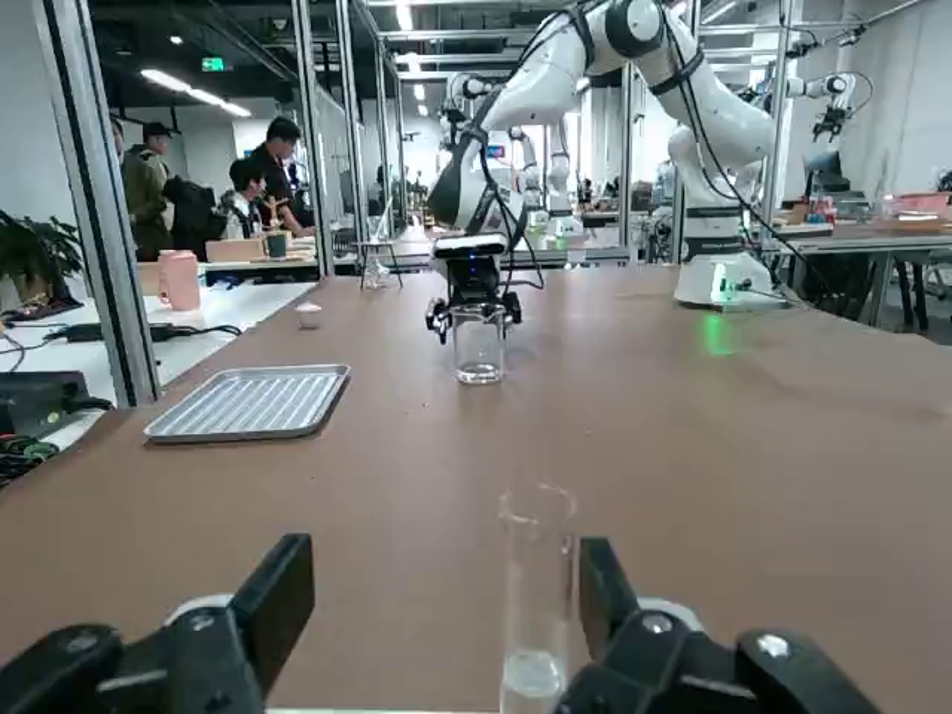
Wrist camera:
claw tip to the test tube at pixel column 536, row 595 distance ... 107 millimeters
